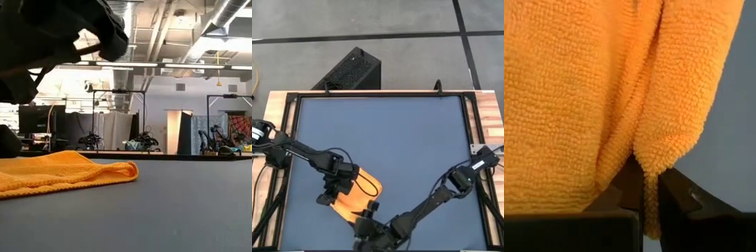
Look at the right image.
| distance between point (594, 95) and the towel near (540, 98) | 2.4 cm |
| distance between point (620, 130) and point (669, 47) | 4.4 cm |
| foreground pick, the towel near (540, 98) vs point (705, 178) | the towel near (540, 98) |
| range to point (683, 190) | 7.1 cm |
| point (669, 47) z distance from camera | 10.3 cm |
